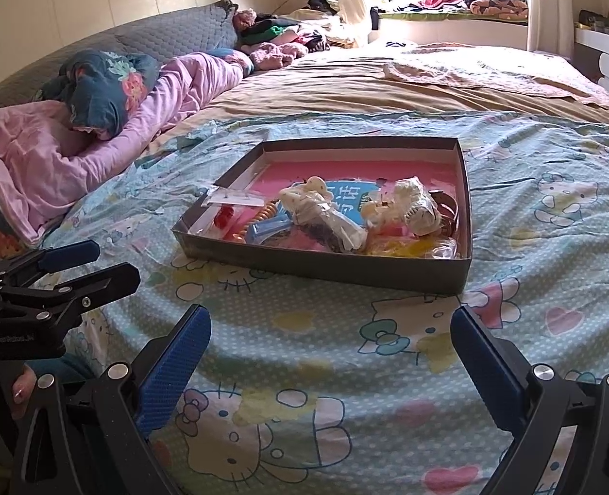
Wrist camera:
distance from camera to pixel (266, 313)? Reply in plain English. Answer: Measured from the camera, pixel (266, 313) is 0.248 metres away.
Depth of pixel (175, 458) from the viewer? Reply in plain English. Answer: The distance from the camera to pixel (175, 458) is 0.181 metres.
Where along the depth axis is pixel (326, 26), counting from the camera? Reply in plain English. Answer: From the viewpoint of this photo, pixel (326, 26) is 1.899 metres away.
